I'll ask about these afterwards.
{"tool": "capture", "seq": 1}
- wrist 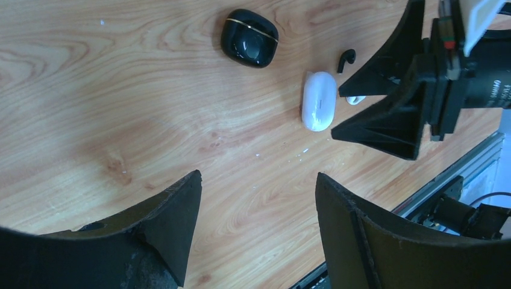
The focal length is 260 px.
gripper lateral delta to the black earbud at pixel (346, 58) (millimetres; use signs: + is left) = -104
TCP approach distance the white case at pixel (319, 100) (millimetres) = 141
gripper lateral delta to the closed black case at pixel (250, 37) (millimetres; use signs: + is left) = 8
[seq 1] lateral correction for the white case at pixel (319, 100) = right
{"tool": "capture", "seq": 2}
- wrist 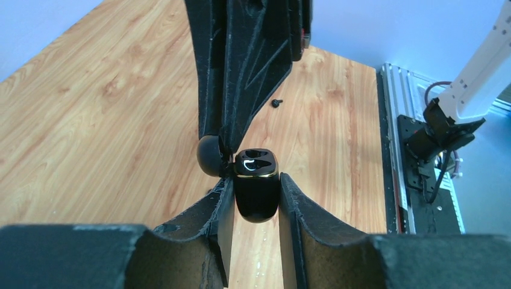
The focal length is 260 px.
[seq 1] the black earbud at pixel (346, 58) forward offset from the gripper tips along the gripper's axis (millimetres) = 199
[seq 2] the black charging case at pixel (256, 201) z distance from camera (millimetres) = 126
